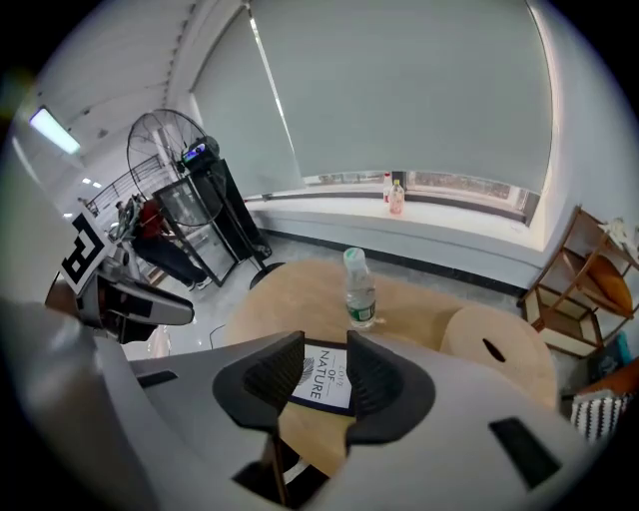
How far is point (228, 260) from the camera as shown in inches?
79.65

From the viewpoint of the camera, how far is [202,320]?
1.35 m

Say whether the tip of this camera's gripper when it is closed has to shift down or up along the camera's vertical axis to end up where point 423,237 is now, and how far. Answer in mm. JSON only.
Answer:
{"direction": "up", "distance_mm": 168}

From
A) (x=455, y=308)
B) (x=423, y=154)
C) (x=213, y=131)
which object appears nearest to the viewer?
(x=455, y=308)

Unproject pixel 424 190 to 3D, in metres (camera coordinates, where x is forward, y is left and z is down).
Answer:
(1.010, -0.834, -0.518)

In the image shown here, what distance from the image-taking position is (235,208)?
62.21 inches

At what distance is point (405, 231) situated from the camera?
0.91 metres

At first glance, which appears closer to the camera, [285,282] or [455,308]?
[455,308]

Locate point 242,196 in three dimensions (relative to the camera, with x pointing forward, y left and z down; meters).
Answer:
(2.558, 1.471, -1.112)

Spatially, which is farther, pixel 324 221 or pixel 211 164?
pixel 324 221

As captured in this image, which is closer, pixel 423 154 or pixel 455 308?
pixel 455 308

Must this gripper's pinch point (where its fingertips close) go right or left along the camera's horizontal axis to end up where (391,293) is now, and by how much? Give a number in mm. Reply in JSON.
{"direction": "right", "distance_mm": 224}

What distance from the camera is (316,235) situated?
1.57m

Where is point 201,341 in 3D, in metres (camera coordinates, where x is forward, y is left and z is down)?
(1.148, 1.184, 0.865)

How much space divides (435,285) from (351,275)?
1.00m

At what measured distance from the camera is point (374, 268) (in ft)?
3.82

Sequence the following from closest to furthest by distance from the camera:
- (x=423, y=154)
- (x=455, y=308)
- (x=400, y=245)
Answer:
(x=455, y=308), (x=423, y=154), (x=400, y=245)

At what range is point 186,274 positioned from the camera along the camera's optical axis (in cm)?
164.1

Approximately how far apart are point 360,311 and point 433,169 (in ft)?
3.30

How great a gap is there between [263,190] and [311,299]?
2078 mm

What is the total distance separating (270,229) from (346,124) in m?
1.70

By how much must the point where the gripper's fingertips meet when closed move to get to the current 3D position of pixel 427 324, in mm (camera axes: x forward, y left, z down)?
(215, -285, 128)

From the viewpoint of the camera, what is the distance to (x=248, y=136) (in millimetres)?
1482

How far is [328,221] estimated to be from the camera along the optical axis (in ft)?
4.30

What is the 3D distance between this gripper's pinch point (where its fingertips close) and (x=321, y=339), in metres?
0.32

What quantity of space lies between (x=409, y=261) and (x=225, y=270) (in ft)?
7.00

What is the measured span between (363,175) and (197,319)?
92.90 inches
